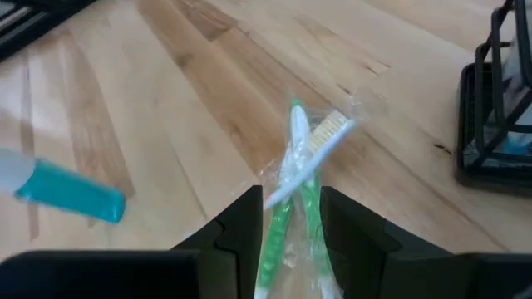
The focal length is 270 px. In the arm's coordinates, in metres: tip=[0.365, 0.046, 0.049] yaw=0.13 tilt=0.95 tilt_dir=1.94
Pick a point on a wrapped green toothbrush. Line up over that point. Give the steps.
Wrapped green toothbrush: pixel (293, 179)
Going straight down, the gripper lands at: (317, 232)
Error right in the picture ≈ -0.010 m
Error up in the picture ≈ 0.031 m
Picture right, in the arm's axes = (cos(yaw), sin(yaw)) = (cos(0.13), sin(0.13)) = (0.992, 0.130)
Picture up, in the arm's axes = (-sin(yaw), cos(yaw)) = (-0.130, 0.992)
Move = error right × picture right + error up × picture up = -0.010 × (0.992, 0.130) + 0.031 × (-0.130, 0.992) = (-0.014, 0.029) m
Goal = tip + move = (0.365, 0.046) + (-0.014, 0.029) = (0.351, 0.075) m
Distance to move = √((-0.014)² + 0.029²) = 0.032 m
Already lined up (within 0.02 m)? 0.032 ≥ 0.02, so no
